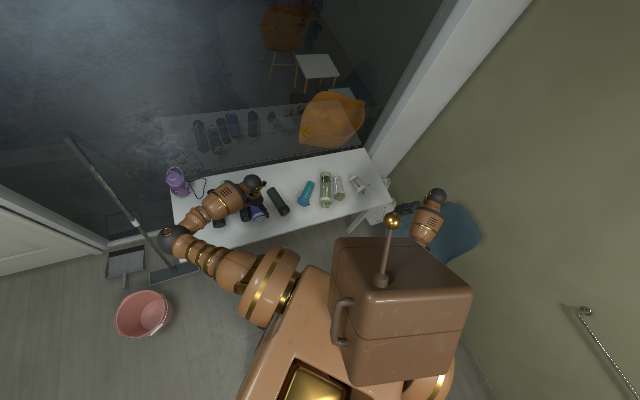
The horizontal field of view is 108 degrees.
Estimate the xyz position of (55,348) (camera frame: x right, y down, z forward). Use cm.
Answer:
(-174.0, 97.7, 154.3)

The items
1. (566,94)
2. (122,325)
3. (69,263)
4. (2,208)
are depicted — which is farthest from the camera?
(69,263)

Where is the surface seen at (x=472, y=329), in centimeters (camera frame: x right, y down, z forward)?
(125.5, 106.6, 192.9)

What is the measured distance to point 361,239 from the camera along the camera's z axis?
409 mm

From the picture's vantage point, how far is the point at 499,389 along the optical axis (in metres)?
1.823

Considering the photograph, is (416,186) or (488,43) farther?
(416,186)

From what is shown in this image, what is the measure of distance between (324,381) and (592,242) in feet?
4.743

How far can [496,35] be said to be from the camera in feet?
4.118

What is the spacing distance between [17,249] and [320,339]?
211.2cm

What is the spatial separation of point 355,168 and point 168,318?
1.736 m

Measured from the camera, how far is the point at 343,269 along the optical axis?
1.163ft

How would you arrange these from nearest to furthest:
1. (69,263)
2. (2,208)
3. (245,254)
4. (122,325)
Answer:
(245,254)
(2,208)
(122,325)
(69,263)

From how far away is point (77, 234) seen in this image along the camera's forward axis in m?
1.555

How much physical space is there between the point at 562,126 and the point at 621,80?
0.766 ft

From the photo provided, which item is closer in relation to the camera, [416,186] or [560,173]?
[560,173]

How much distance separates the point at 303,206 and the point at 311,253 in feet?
2.580

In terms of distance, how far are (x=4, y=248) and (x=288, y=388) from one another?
2.024 meters

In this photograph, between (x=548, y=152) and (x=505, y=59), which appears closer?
(x=548, y=152)

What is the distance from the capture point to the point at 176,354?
64.96 inches

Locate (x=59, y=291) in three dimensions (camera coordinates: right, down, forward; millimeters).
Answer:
(-1868, 656, 1681)

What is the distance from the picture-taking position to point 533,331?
1.487m

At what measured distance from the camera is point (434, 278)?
0.315 m

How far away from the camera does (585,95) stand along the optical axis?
1046mm
